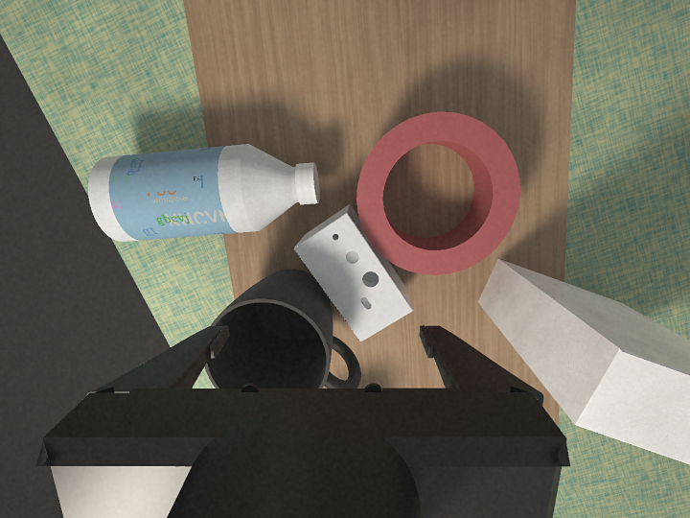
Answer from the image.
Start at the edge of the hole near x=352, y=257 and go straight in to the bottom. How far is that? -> ~0.003 m
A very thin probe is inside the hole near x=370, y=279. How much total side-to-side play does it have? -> ~0.012 m
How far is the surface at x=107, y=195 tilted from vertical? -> ~80°
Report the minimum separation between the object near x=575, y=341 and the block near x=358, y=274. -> ~0.064 m
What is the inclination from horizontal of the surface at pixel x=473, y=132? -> ~0°
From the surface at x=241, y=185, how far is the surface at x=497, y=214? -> ~0.178 m
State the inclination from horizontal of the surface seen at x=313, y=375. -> ~88°
